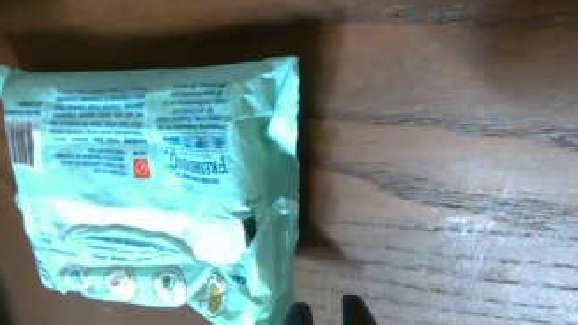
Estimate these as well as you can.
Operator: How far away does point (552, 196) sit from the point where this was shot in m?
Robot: 0.125
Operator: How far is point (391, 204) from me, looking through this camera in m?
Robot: 0.148
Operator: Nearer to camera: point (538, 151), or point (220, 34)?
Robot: point (538, 151)
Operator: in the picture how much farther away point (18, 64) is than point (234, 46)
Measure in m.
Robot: 0.053
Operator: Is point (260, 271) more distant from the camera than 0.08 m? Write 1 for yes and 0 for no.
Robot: 1
